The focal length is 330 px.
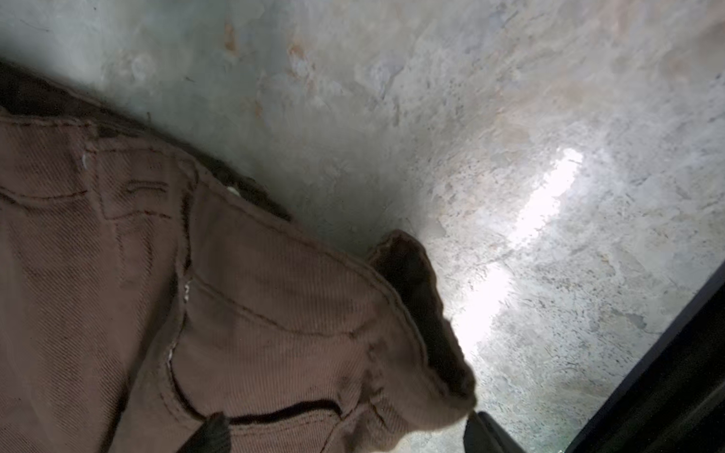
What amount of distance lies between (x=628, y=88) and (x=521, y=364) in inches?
4.45

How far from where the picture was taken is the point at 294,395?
0.13 m

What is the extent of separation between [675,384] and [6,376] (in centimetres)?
38.0

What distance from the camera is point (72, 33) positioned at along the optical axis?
14.0cm

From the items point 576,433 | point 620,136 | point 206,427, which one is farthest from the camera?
point 576,433

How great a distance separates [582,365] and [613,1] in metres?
0.14

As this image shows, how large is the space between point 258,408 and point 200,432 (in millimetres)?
55

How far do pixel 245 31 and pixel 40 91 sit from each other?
10.5 cm

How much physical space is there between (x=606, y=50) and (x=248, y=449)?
19.5 centimetres

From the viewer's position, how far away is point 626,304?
14.1cm

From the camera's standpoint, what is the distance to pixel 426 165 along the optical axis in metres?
0.14

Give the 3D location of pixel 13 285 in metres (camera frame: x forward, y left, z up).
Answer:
(0.153, 0.174, -0.028)

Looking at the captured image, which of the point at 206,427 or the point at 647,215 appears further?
the point at 647,215

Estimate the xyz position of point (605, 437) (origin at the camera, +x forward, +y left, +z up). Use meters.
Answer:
(0.164, -0.120, -0.099)

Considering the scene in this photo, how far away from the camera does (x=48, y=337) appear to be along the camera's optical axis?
161 mm

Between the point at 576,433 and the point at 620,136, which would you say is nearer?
the point at 620,136

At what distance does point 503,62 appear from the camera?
122mm

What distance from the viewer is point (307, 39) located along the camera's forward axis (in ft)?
0.42

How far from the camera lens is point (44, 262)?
0.489 feet

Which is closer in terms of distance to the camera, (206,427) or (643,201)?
(206,427)

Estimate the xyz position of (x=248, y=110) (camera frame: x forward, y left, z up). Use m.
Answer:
(0.139, 0.048, 0.046)

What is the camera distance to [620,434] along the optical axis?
0.16 metres

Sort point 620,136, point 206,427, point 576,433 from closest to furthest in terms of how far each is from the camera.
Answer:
point 206,427, point 620,136, point 576,433
